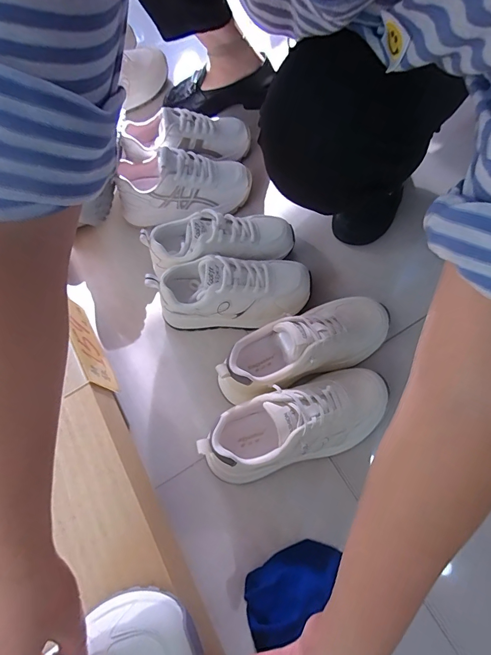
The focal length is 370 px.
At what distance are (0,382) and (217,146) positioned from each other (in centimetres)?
56.0

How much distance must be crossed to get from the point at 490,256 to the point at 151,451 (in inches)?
18.39

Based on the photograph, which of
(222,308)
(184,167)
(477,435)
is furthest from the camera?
(184,167)

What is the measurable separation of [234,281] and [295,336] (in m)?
0.132

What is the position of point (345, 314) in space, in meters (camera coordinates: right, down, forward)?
(0.134, -0.018, 0.492)

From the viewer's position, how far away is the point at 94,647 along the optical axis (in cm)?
31.7

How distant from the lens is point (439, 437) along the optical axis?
24.2 centimetres

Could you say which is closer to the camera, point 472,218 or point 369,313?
point 472,218

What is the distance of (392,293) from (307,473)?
28.4 cm

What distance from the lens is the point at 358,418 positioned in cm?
45.7

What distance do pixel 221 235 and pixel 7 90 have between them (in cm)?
37.0

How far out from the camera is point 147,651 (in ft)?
1.029

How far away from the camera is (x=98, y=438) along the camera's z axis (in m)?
0.440

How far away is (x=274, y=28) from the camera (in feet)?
0.970

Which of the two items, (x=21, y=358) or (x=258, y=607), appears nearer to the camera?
(x=21, y=358)

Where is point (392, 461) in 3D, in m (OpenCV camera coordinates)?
(0.105, 0.095, 0.262)

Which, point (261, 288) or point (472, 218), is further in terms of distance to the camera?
point (261, 288)

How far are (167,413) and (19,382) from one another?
0.316 m

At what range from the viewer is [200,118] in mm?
639

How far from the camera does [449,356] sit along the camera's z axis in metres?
0.238

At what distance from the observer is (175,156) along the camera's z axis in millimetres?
577

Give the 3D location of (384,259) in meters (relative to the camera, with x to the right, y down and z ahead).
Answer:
(0.212, -0.103, 0.560)

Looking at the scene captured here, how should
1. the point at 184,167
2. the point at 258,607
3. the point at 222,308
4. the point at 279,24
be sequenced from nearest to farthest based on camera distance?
1. the point at 279,24
2. the point at 258,607
3. the point at 222,308
4. the point at 184,167
